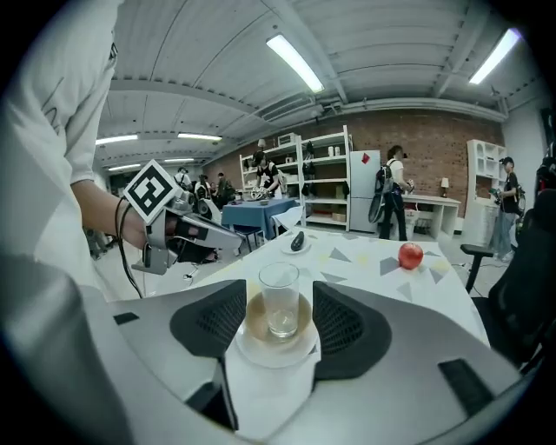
[INFO] distance camera to the spot at pixel 294,96 (meters): 2.0
[INFO] the spot at pixel 288,151 ↔ the spot at pixel 188,244 distance (meters): 3.4
[INFO] the spot at pixel 288,151 camera depth (meters): 3.1
[INFO] Distance (the spot at pixel 291,122, the spot at pixel 236,243) (meters): 3.7
[INFO] depth of the spot at pixel 266,171 (meters): 2.0
[INFO] camera depth of the spot at pixel 236,243 (meters): 0.2
[INFO] camera-to-spot at pixel 188,244 distance (meters): 0.2
[INFO] depth to the spot at pixel 203,156 (meters): 5.0
